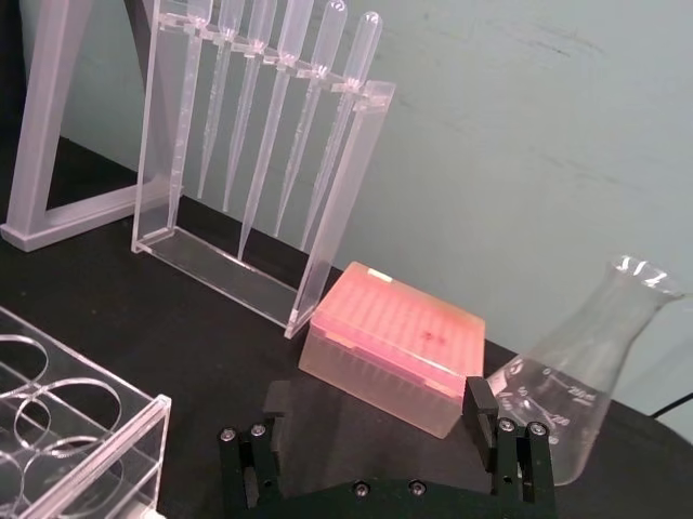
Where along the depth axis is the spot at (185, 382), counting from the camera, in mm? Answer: Roughly 261 mm from the viewpoint.
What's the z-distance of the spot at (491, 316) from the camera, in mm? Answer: 782 mm, roughly.
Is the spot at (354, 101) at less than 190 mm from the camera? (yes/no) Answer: no
